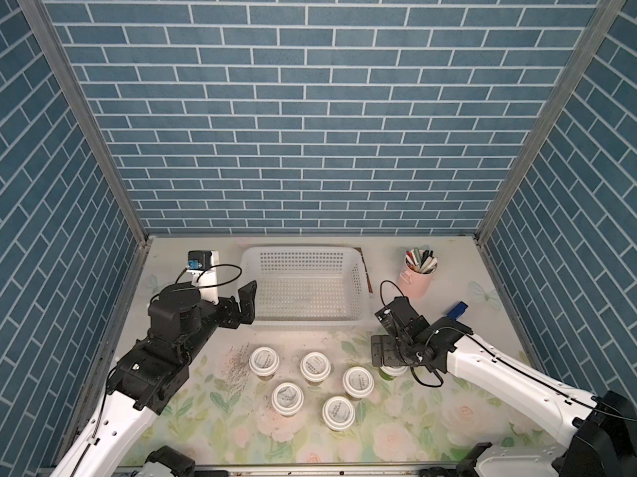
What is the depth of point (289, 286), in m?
1.10
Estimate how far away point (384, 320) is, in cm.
67.3
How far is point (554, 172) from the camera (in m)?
0.93
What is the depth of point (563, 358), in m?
0.90
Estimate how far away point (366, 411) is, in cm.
85.9
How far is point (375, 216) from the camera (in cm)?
120.8
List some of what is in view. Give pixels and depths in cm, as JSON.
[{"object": "yogurt cup", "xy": [287, 399], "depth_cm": 81.6}, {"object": "yogurt cup bottom", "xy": [338, 413], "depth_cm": 79.3}, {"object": "yogurt cup", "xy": [358, 383], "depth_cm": 84.2}, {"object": "yogurt cup", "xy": [315, 367], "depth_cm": 86.3}, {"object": "red chopsticks packet", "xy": [366, 266], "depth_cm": 113.7}, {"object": "pens in holder", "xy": [422, 262], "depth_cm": 103.4}]
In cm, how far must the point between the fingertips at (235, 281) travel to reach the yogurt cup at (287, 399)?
31.1
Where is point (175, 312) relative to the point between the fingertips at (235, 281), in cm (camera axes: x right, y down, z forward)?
-4.0, 3.3, -22.6
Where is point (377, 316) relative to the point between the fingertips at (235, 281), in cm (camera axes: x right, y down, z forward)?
27.5, 6.5, -2.2
